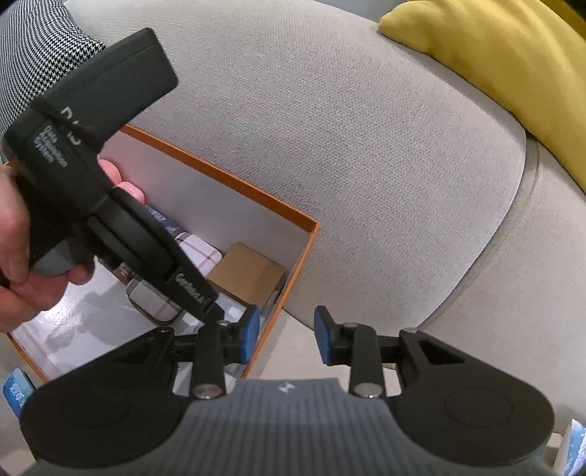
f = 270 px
(1) Can you tell how far the spot at pixel <343, 292> is from the camera (centimeters)? Number only.
Solution: 28.1
(2) Estimate depth: the spot at pixel <503, 111>. (in centimeters) Number only.
Solution: 17.9
(3) How far away does the spot at pixel <295, 371> sit from the point where this was shot (centimeters)? Number only.
Solution: 26.8
(4) In terms of distance from the camera, does the spot at pixel <514, 331> exceed the spot at pixel <216, 355>? Yes or no?
Solution: Yes.
(5) distance the spot at pixel <514, 331> and the spot at pixel <216, 355>
(in centimeters) Number only.
Solution: 30.2
